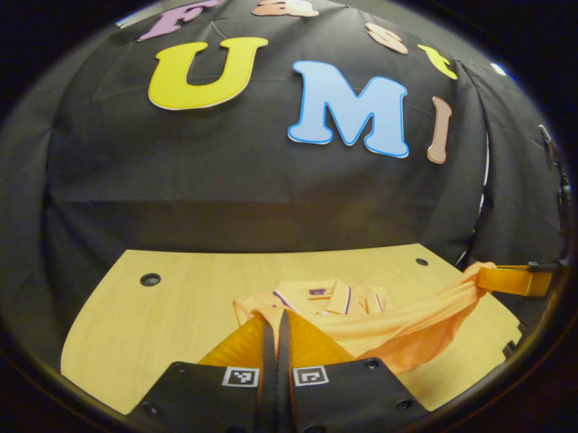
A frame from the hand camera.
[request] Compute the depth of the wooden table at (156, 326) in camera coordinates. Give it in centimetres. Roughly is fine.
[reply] 27 centimetres
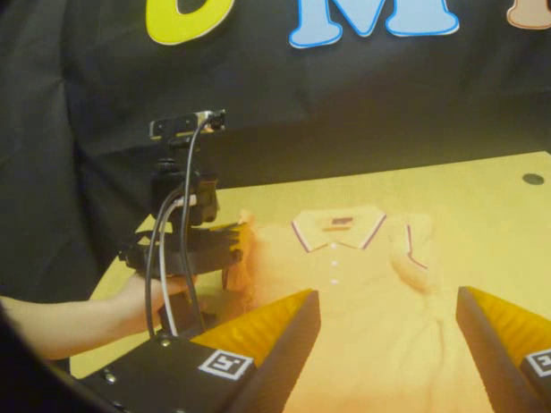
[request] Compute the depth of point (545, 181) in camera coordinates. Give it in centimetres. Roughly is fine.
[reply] 42 centimetres
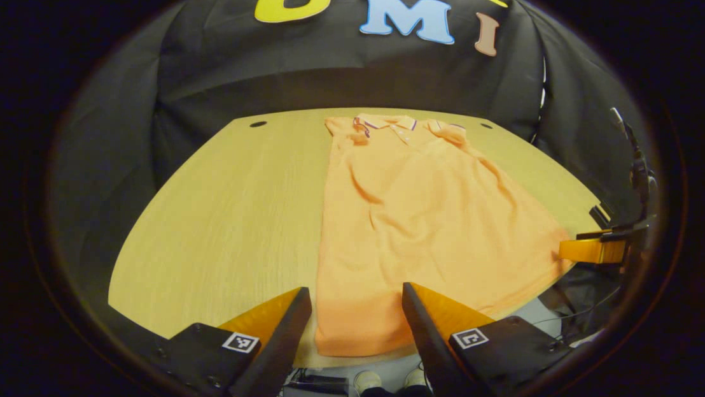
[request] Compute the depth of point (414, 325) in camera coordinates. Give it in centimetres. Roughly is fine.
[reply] 10 centimetres
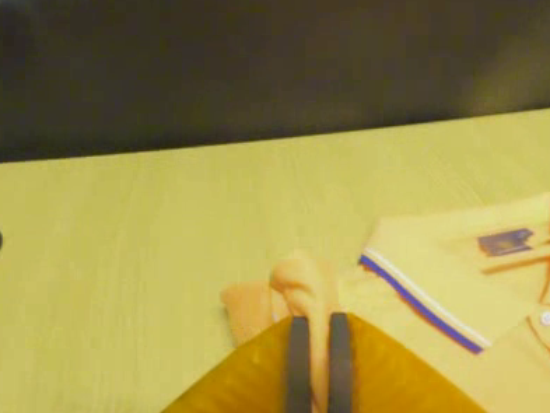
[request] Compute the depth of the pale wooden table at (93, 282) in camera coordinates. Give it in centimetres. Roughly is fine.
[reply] 28 centimetres
